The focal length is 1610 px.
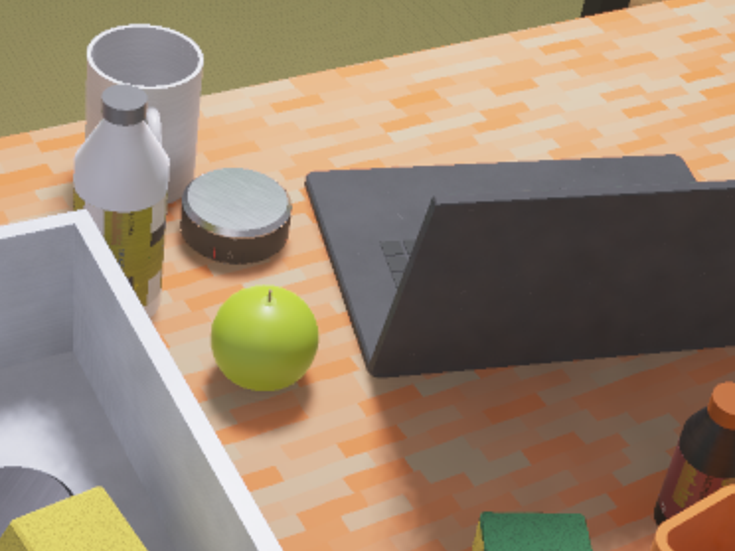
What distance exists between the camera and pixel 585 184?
1.367 metres

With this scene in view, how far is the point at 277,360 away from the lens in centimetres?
111.0

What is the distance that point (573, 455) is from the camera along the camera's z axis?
114.3 centimetres

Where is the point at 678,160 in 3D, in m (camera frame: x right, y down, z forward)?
(0.276, -0.101, 1.412)

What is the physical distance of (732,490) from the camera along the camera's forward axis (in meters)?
1.015

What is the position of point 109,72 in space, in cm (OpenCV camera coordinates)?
(-20.4, -16.2, 128.9)

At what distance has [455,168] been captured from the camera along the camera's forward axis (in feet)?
4.464

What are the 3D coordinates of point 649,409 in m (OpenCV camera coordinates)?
(0.209, 0.100, 1.187)

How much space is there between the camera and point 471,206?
3.286 ft

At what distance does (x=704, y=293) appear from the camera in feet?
3.821

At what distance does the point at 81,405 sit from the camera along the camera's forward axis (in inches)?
44.00

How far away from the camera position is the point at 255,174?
4.206ft
